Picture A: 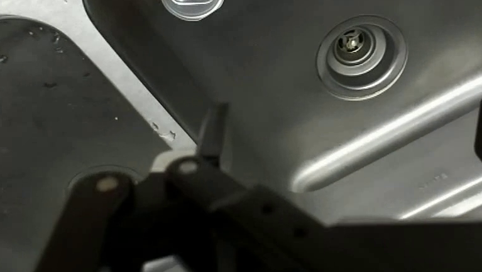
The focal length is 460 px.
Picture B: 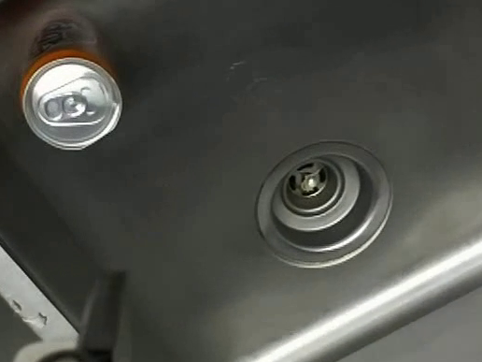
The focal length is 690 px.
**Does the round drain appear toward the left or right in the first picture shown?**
Right

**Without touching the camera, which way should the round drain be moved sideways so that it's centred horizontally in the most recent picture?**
Left

